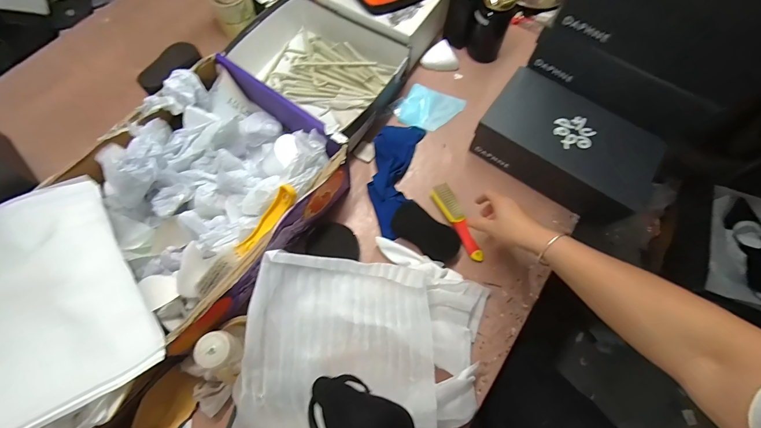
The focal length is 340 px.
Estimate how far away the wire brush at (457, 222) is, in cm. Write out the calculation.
Opposite edges: (436, 185), (482, 261)
Real size parallel to the image plane ≈ 16.6 cm
Size in the image = sqrt((482 - 436)^2 + (261 - 185)^2) = 89 px
Distance from the camera = focal length * real size / size in the image = 340 * 16.6 / 89 = 63.4 cm
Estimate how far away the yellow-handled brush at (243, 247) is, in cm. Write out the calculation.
Opposite edges: (294, 187), (199, 297)
Real size parallel to the image plane ≈ 21.4 cm
Size in the image = sqrt((294 - 199)^2 + (297 - 187)^2) = 145 px
Distance from the camera = focal length * real size / size in the image = 340 * 21.4 / 145 = 50.2 cm
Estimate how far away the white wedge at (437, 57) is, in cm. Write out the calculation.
Opposite edges: (419, 61), (458, 61)
Real size parallel to the image plane ≈ 8.9 cm
Size in the image = 458 - 419 = 39 px
Distance from the camera = focal length * real size / size in the image = 340 * 8.9 / 39 = 77.6 cm
